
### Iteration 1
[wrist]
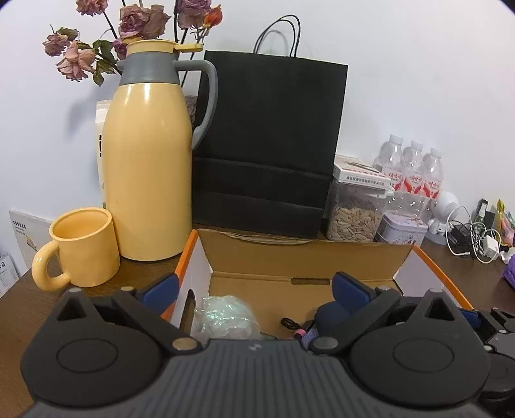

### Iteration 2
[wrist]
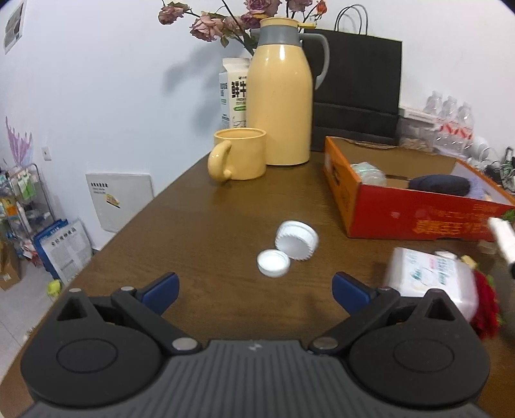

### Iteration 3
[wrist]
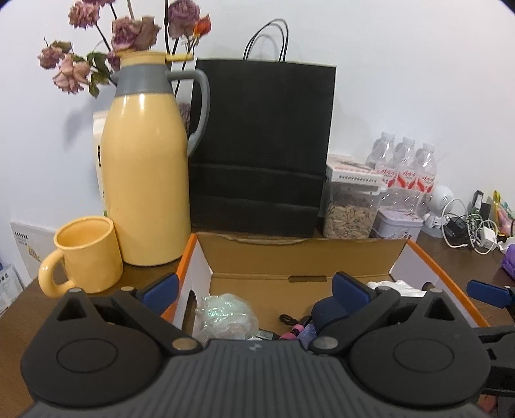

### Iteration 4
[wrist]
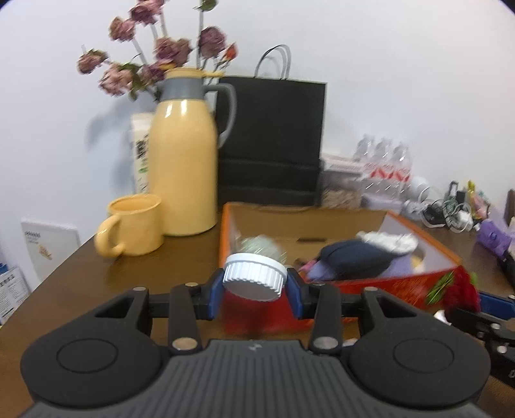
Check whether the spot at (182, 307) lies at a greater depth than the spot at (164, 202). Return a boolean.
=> False
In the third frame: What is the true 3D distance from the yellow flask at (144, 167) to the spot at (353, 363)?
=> The estimated distance from the spot at (353, 363) to the yellow flask at (144, 167) is 12.2 inches.
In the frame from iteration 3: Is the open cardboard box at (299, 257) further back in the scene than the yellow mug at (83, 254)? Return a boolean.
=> True
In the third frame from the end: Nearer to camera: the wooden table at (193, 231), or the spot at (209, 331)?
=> Looking at the wooden table at (193, 231) and the spot at (209, 331), the camera sits closer to the spot at (209, 331).
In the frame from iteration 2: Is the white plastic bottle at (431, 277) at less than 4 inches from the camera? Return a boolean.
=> False
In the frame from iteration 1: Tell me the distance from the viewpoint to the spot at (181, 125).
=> Along the camera's viewing axis, the spot at (181, 125) is 11.5 inches out.
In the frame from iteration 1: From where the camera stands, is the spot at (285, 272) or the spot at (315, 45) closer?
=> The nearer to the camera, of the spot at (285, 272) and the spot at (315, 45), is the spot at (285, 272).
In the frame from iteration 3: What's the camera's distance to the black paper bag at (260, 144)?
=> The picture puts the black paper bag at (260, 144) at a depth of 16.4 inches.
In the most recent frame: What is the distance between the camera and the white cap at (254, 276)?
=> The distance between the lens and the white cap at (254, 276) is 4.8 inches.
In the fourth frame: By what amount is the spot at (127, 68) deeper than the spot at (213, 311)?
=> Relative to the spot at (213, 311), the spot at (127, 68) is further back by 11.4 inches.
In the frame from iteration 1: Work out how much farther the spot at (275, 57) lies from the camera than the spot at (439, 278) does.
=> Subtracting the depth of the spot at (439, 278) from that of the spot at (275, 57) gives 3.9 inches.
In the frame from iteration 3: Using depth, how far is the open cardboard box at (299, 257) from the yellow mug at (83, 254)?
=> The yellow mug at (83, 254) lies at a distance from the open cardboard box at (299, 257) of about 11.3 inches.
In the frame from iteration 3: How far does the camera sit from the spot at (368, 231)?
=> The distance between the lens and the spot at (368, 231) is 17.4 inches.
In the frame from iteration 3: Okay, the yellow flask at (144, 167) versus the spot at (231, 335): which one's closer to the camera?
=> In the depth comparison of the yellow flask at (144, 167) and the spot at (231, 335), the closer one is the spot at (231, 335).
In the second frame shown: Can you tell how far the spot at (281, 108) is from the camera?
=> The picture puts the spot at (281, 108) at a depth of 16.6 inches.
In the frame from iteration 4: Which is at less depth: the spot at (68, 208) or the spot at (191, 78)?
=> Of the spot at (68, 208) and the spot at (191, 78), nearest the camera position is the spot at (191, 78).
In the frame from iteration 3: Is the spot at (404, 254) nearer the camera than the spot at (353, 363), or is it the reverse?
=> Looking at the spot at (404, 254) and the spot at (353, 363), what sits nearer the lens is the spot at (353, 363).
